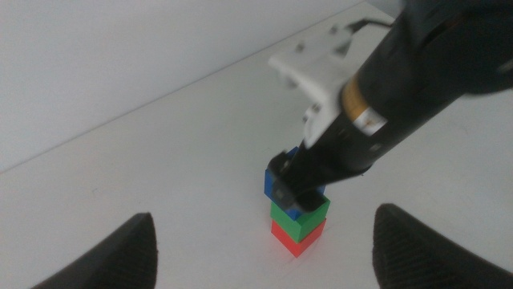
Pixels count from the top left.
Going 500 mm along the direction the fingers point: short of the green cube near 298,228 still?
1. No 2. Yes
1
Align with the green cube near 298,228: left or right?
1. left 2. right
2
